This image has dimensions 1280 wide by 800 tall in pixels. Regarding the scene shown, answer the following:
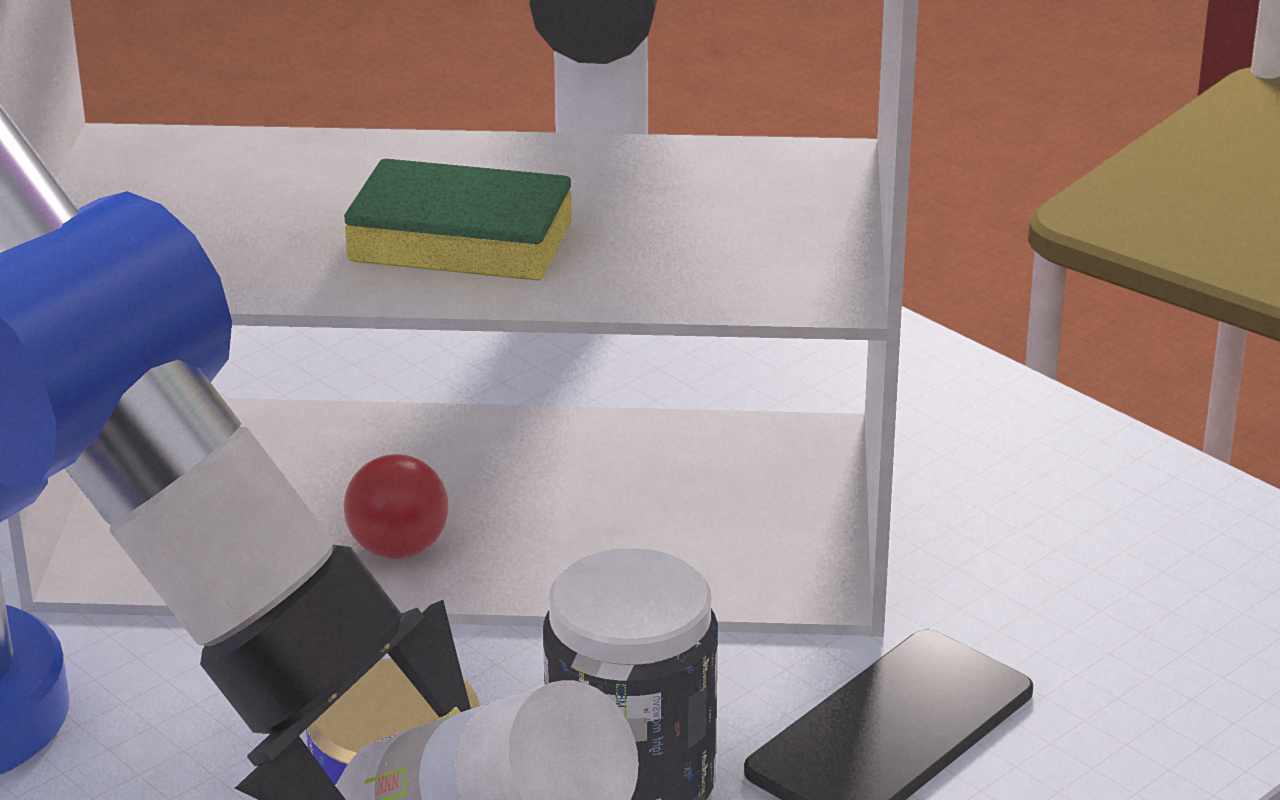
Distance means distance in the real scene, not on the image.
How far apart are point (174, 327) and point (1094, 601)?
1.889 feet

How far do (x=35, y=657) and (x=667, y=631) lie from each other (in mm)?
336

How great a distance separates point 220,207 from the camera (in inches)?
56.23

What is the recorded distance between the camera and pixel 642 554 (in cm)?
128.0

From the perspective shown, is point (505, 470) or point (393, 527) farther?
point (505, 470)

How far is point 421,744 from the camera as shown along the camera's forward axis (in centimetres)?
109.2

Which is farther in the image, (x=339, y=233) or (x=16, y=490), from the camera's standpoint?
(x=339, y=233)

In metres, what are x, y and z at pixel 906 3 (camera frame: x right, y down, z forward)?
(0.121, -0.181, 1.226)

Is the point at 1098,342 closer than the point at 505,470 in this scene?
No

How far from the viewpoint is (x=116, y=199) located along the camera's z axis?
110.7 centimetres

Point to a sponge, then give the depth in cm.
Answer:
(459,219), 135.7 cm

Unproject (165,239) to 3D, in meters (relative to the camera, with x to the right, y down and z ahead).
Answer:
(-0.192, -0.065, 1.090)

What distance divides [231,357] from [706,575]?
0.377 metres

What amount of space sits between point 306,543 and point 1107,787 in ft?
1.447

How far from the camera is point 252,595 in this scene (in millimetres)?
1083

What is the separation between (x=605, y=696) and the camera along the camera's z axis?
106.1 cm

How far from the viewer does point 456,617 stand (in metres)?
1.423

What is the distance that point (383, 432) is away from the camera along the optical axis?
61.98 inches

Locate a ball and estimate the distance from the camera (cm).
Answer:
[396,506], 142.9 cm
